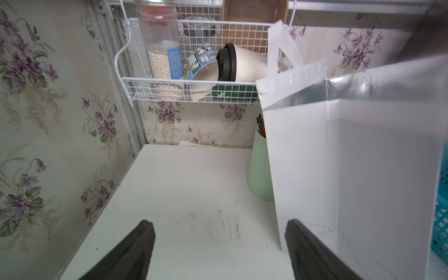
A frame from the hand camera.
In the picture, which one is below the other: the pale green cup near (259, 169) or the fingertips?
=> the fingertips
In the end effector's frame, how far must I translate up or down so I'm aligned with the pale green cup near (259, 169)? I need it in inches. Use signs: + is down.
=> 5.2
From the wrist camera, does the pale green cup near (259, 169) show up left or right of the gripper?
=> right
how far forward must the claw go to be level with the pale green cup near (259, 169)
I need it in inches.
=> 8.8
